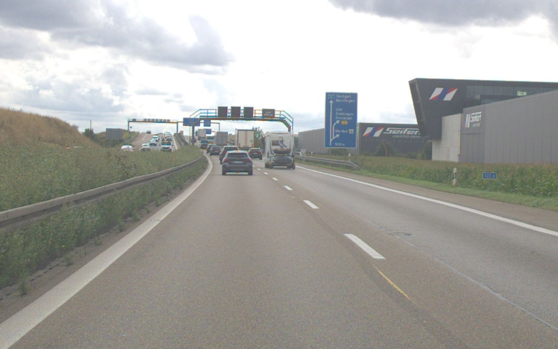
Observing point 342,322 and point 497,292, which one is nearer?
point 342,322

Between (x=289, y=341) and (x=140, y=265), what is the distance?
293 inches

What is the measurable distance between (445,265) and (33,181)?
17.9 feet

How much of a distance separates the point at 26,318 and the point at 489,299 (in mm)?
4827

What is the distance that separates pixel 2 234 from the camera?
53.4 feet

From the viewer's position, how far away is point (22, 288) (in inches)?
643

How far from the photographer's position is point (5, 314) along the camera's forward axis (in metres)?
13.7

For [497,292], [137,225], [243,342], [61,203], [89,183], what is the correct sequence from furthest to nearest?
1. [137,225]
2. [89,183]
3. [61,203]
4. [497,292]
5. [243,342]

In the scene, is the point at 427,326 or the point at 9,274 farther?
the point at 9,274

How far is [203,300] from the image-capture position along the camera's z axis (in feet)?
49.4

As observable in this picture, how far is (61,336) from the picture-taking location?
1194 centimetres

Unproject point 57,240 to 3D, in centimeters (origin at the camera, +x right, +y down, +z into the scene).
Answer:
(-284, 84, 1913)

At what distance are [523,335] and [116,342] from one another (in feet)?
11.0

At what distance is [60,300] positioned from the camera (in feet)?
48.6

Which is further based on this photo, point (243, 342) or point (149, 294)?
point (149, 294)

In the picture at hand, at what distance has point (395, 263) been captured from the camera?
19.7m

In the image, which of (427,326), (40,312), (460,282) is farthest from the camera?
(460,282)

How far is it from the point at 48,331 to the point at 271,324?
76.5 inches

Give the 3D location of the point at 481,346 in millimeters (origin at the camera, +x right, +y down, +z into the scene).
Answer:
(1573, 1325, 11607)

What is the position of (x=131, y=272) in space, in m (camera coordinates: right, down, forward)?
(-1.81, 1.19, 18.24)

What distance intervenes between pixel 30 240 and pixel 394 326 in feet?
17.4

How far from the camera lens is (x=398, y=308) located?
14.4m

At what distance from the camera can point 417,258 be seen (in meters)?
20.9
